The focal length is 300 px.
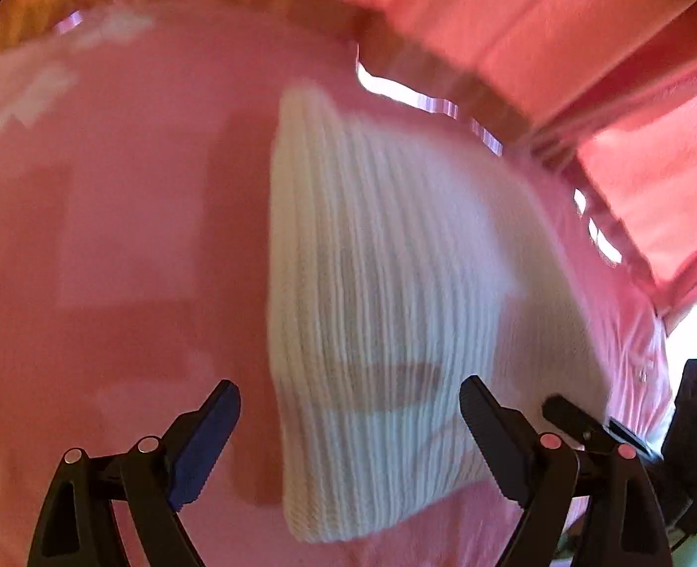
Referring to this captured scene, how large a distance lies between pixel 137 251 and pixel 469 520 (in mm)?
324

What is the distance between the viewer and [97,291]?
0.420ft

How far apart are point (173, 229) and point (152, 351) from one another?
73 millimetres

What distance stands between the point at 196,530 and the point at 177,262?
15.4 centimetres

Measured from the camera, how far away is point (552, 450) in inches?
2.41

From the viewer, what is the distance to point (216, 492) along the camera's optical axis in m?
0.124

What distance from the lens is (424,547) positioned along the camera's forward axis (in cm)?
16.4

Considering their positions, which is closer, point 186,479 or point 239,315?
point 186,479

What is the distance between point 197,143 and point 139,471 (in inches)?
8.19

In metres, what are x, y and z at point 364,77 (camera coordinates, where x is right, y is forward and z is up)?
(0.020, 0.308, 0.251)

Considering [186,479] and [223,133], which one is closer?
[186,479]

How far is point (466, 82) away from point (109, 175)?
0.408 metres

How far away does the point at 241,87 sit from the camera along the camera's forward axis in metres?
0.224

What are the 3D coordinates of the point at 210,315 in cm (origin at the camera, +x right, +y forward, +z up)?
(-7.6, 15.6, -1.7)

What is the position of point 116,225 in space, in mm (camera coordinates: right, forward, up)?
(-141, 144, 37)

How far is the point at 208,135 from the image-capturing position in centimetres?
19.2

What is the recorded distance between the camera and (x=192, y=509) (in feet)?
0.373

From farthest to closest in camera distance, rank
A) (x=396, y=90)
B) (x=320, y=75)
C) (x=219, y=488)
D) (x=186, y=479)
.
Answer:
(x=396, y=90) > (x=320, y=75) > (x=219, y=488) > (x=186, y=479)

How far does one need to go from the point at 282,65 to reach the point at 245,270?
0.238 metres

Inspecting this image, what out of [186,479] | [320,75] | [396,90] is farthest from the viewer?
[396,90]

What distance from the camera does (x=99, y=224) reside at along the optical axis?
13.8 cm

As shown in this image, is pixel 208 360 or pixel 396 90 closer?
pixel 208 360

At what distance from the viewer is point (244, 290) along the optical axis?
0.554ft
